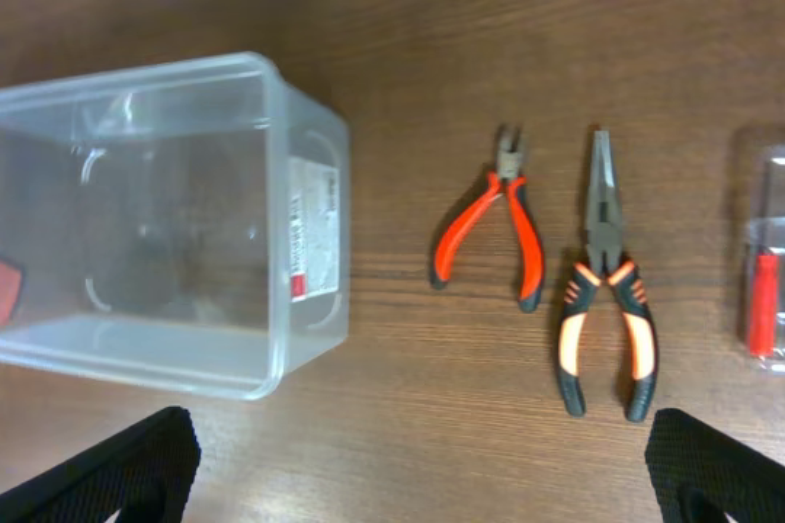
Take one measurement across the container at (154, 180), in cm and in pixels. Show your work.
Physical span ~ 18.3 cm
Edge pixels: (154, 67), (154, 387)
Apparent span = 387 - 67 = 320 px
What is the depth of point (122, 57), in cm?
41.4
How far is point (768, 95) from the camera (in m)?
0.249
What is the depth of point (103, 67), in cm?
42.2
